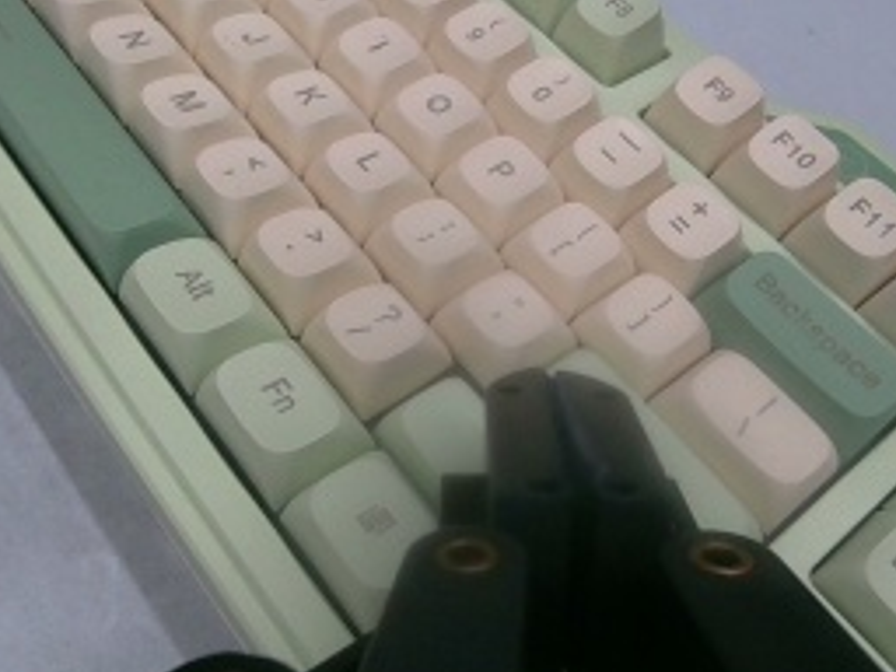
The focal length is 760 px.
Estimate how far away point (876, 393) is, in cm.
12.0
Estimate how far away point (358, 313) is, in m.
0.117
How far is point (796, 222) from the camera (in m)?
0.140
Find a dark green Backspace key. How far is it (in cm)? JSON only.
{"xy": [806, 348], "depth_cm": 12.3}
